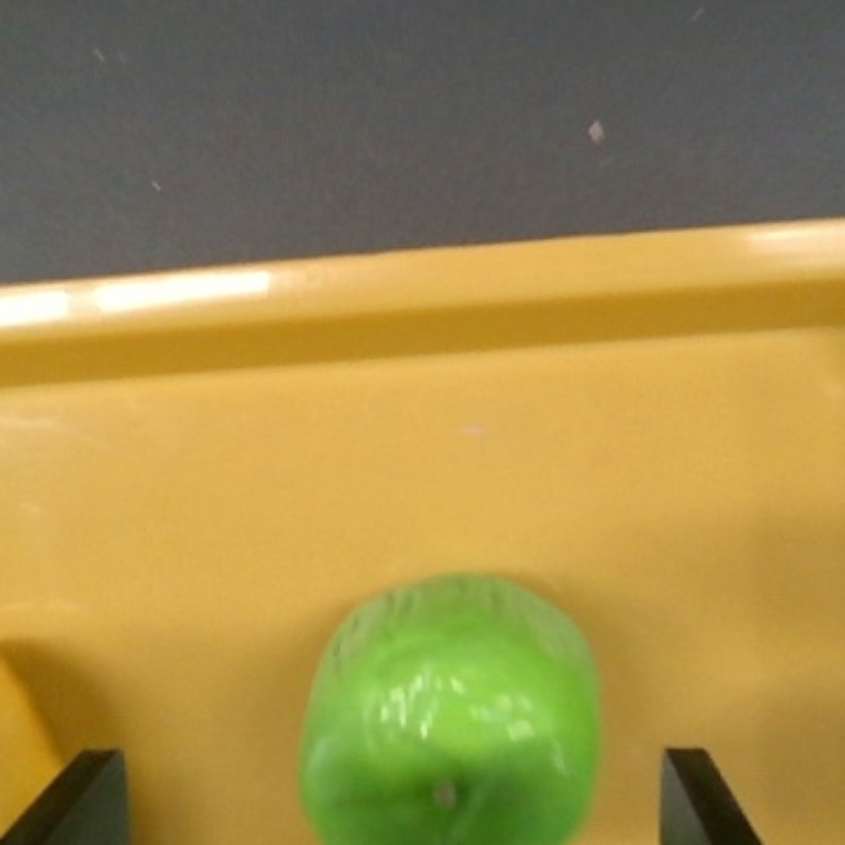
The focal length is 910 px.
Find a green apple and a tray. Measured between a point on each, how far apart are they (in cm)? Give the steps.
Green apple: pixel (454, 721), depth ≈ 17.8 cm
Tray: pixel (754, 444), depth ≈ 24.1 cm
Offset in the image plane ≈ 9.8 cm
Depth offset = 24.1 - 17.8 = 6.3 cm
Distance = sqrt(offset in the image plane^2 + depth offset^2) = sqrt(9.8^2 + 6.3^2) = 11.7 cm
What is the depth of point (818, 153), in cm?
23.9
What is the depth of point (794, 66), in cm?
23.8
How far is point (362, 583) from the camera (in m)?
0.247
